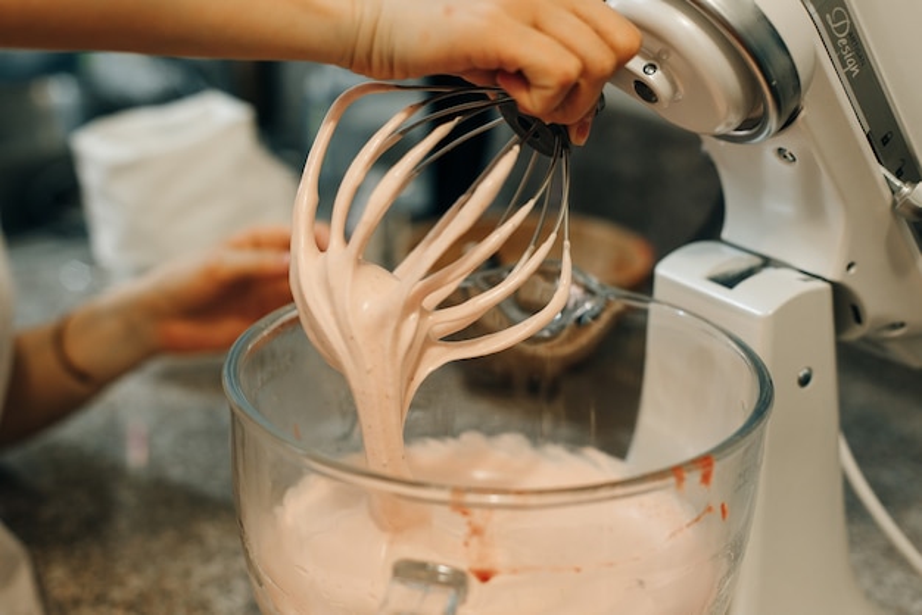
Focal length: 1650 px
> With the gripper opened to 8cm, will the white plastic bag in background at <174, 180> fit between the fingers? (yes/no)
No
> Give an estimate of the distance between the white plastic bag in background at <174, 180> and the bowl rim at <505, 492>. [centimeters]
76.8
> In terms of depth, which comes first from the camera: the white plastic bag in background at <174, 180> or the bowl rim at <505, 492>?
bowl rim
